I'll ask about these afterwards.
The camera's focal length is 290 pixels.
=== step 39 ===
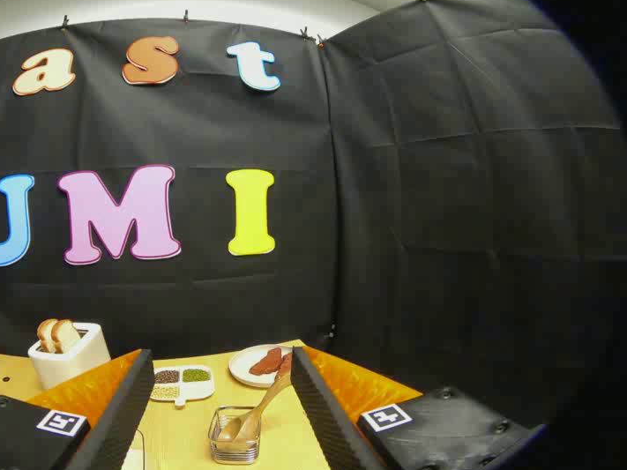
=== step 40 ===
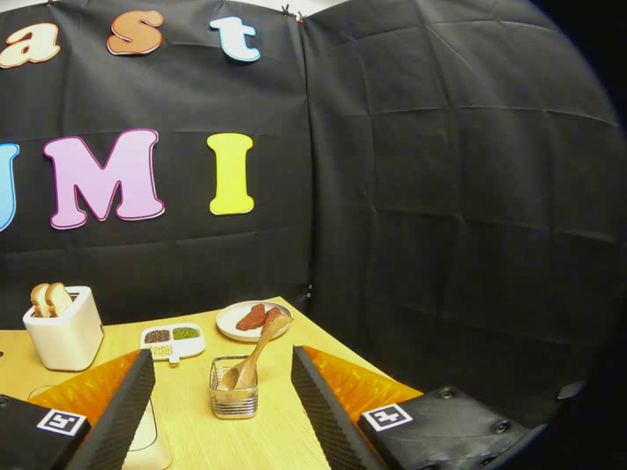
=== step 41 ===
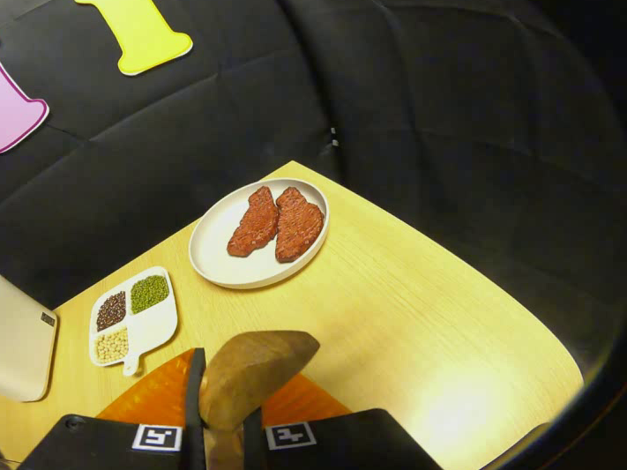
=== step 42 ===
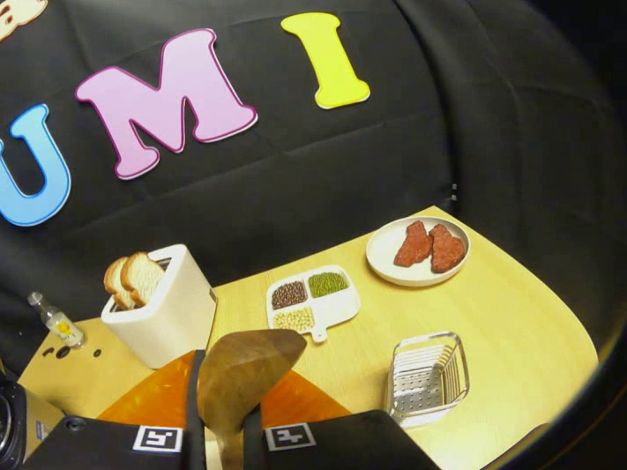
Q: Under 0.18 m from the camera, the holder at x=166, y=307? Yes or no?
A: No
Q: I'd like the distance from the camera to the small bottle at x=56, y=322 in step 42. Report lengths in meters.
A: 0.445 m
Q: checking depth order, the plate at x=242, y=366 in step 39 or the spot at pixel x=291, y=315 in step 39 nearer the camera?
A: The plate at x=242, y=366 in step 39
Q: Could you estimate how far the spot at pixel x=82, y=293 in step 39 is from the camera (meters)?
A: 0.613 m
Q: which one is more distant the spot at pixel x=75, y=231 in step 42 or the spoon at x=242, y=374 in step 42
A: The spot at pixel x=75, y=231 in step 42
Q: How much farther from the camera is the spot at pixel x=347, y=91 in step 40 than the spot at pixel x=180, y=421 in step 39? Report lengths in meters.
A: 0.664 m
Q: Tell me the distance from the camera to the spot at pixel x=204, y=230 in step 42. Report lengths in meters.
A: 0.666 m
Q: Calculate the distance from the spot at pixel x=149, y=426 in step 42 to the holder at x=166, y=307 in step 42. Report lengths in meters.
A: 0.358 m
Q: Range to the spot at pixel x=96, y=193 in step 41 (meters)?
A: 0.435 m
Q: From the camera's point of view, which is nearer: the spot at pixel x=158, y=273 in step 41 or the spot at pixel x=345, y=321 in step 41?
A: The spot at pixel x=345, y=321 in step 41
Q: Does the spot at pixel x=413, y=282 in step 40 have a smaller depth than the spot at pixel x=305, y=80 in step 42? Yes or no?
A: No
